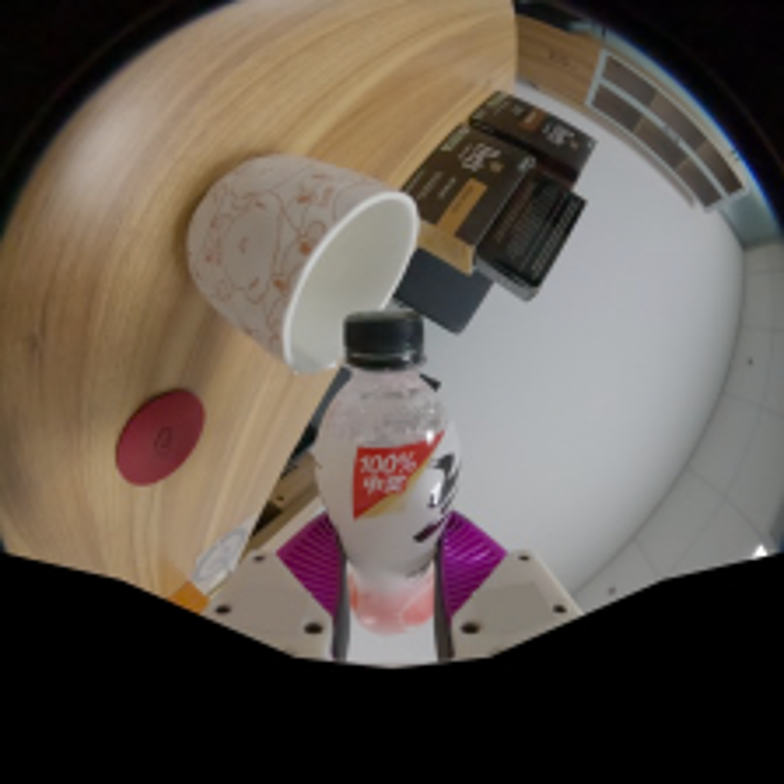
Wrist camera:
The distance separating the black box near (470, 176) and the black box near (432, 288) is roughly 99 centimetres.
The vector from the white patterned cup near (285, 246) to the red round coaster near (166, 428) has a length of 17 centimetres.
